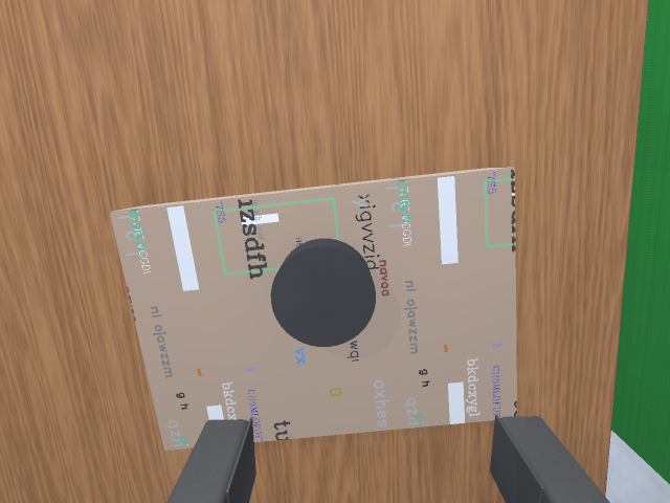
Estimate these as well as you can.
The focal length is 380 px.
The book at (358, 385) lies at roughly 20 cm from the camera.
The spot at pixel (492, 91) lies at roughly 20 cm from the camera.
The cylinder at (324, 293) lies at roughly 16 cm from the camera.
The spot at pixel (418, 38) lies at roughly 19 cm from the camera.
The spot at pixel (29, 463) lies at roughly 25 cm from the camera.
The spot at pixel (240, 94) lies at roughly 20 cm from the camera.
